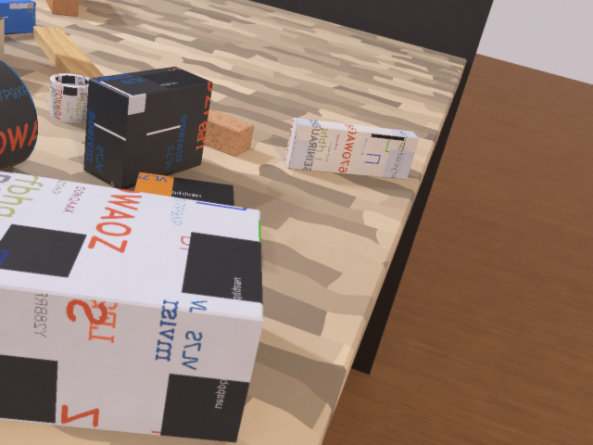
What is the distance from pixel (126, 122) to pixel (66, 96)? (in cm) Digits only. 11.4
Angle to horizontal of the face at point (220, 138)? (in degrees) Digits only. 90
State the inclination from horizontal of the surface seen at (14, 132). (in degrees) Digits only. 85
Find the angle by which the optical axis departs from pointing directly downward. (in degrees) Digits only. 63
